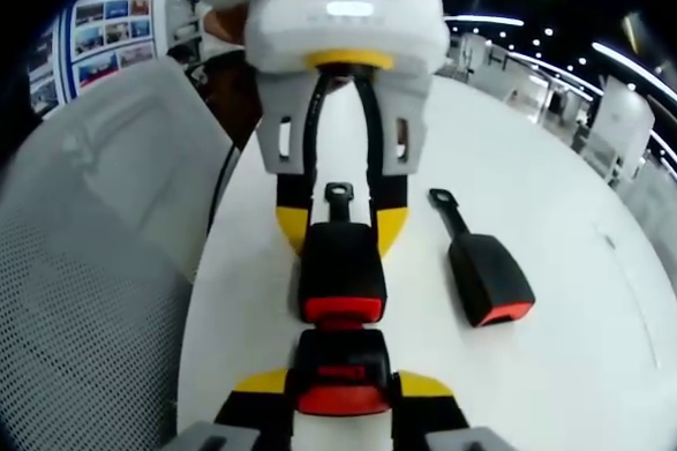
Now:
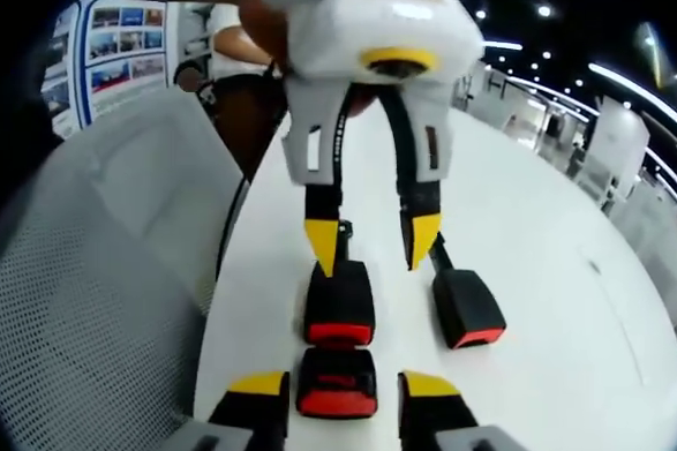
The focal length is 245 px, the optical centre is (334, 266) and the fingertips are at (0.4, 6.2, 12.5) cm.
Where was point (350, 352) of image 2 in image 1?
[356, 333]
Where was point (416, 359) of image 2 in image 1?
[435, 338]
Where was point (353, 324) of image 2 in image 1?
[359, 297]
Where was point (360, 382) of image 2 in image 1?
[370, 373]
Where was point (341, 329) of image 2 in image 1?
[345, 304]
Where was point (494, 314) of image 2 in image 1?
[521, 286]
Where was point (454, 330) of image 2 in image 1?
[478, 305]
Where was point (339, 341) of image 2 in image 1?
[343, 319]
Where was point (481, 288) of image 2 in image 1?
[504, 256]
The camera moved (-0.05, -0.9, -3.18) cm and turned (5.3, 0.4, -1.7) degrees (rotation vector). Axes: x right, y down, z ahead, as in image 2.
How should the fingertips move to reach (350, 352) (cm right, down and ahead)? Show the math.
Match in image 1: (356, 333)
Lens distortion: small
Corrected for the turn = (356, 333) rotated by (-5.3, -0.4, 1.7) degrees = (353, 359)
Shift in y = 359 - 352 = 7 px, too small to triangulate
Estimated depth ≈ 15.4 cm
Right of the camera ≈ 1.0 cm
Down from the camera ≈ 5.6 cm
Offset = (right, down, depth) - fingertips = (1.0, 5.6, 15.4) - (0.4, 6.2, 12.5) = (0.6, -0.6, 2.9) cm
Between the fingers? no
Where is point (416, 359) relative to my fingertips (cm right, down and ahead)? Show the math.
Match in image 1: (435, 338)
Lens distortion: small
Corrected for the turn = (435, 338) rotated by (-5.3, -0.4, 1.7) degrees = (434, 366)
Shift in x = 434 - 416 = 18 px
Pixels from centre = 434 - 334 = 100 px
Depth = (focal length × move right - pixels from centre × move ahead) / shift = (245 × (-0.05) - 100 × (-3.18)) / 18 = (-12.25 - (-318)) / 18 = 305.75 / 18 = 17.0 cm
Right of the camera ≈ 6.3 cm
Down from the camera ≈ 7.1 cm
Offset = (right, down, depth) - fingertips = (6.3, 7.1, 17.0) - (0.4, 6.2, 12.5) = (5.9, 0.9, 4.5) cm
Between the fingers? no
